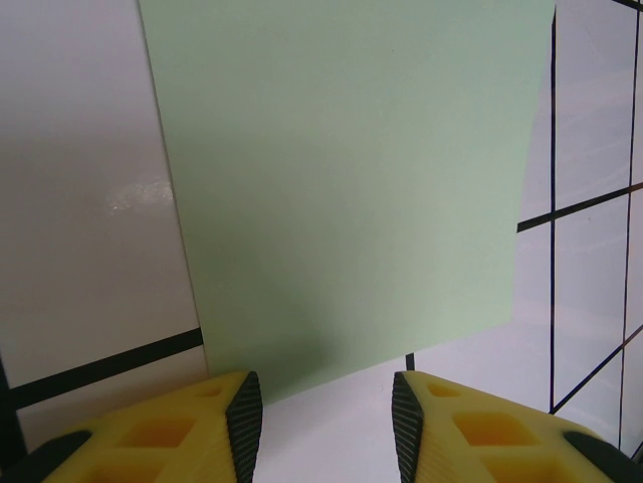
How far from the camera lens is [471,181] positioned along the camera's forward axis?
0.140 metres

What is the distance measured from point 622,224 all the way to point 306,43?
0.232 metres

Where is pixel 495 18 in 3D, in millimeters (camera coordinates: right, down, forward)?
(62, -80, 139)

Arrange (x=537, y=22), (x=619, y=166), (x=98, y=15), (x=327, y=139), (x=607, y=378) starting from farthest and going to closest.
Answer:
(x=607, y=378), (x=619, y=166), (x=537, y=22), (x=327, y=139), (x=98, y=15)

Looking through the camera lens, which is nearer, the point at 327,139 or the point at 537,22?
the point at 327,139

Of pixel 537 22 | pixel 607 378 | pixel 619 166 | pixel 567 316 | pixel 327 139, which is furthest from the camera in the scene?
pixel 607 378

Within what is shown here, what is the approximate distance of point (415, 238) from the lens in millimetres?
125

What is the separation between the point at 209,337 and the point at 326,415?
0.143 ft

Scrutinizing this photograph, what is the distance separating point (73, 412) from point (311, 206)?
0.215 feet

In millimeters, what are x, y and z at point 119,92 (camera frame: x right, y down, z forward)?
(-37, -28, 73)

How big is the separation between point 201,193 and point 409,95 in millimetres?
70

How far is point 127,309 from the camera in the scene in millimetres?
77

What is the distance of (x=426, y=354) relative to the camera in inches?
5.26

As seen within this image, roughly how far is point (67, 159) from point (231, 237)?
34 millimetres

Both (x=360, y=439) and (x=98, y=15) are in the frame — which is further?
(x=360, y=439)

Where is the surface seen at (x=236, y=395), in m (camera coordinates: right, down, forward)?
(-0.016, 0.029, 0.077)

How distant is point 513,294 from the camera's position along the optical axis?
0.541ft

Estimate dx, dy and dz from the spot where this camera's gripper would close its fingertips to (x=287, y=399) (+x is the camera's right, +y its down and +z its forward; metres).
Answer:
(-0.010, 0.006, 0.008)

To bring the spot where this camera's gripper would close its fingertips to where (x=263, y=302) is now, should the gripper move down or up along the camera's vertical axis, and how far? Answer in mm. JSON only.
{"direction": "up", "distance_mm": 20}

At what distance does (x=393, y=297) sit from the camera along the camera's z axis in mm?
121

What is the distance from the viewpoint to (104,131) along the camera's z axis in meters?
0.072

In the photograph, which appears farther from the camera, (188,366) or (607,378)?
(607,378)

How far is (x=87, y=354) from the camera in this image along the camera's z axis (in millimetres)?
74

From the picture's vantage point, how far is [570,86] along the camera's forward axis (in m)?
0.178

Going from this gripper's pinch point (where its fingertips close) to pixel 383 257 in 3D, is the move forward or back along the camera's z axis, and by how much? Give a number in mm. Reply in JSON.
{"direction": "forward", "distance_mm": 23}

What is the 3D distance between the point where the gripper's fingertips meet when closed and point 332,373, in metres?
0.016

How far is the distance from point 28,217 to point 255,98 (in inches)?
1.97
